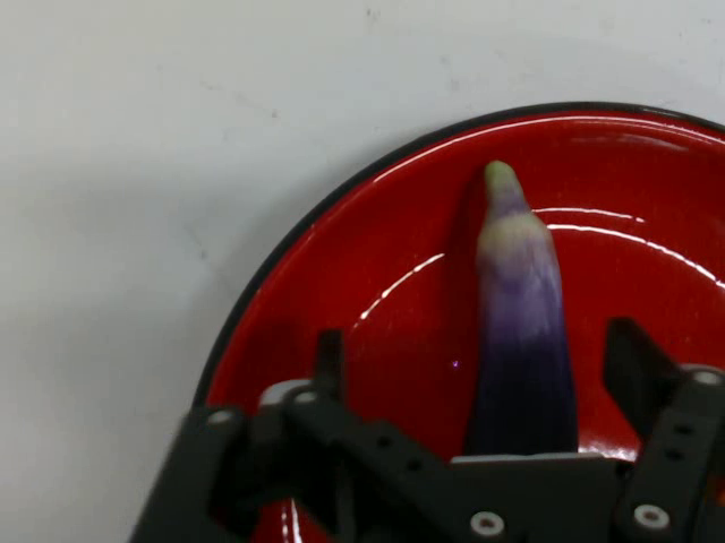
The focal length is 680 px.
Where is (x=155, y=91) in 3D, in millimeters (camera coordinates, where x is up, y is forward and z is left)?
(58, 222, 67)

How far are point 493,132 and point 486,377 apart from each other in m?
0.068

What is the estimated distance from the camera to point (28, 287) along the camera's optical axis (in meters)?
0.212

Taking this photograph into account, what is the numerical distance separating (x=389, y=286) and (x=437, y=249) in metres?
0.019

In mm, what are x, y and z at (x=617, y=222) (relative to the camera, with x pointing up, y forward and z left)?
(15, 218, -80)

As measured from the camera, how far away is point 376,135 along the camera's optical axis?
0.220 metres

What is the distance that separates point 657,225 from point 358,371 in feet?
0.342

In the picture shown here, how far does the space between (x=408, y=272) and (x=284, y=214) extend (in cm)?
4.3

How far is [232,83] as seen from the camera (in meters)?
0.223

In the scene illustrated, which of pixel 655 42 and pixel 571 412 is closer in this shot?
pixel 571 412

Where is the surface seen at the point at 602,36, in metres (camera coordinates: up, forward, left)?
(0.077, 0.227, -0.078)

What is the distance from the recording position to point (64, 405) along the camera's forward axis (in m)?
0.207

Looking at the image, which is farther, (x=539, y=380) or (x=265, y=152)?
(x=265, y=152)

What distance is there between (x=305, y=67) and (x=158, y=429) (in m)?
0.123

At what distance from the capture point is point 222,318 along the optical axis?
211 mm

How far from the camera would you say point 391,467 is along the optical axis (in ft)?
0.360

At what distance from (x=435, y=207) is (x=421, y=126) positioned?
0.106 feet

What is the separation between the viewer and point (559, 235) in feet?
0.716

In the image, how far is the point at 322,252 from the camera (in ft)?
0.632

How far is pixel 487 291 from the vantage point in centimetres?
18.9
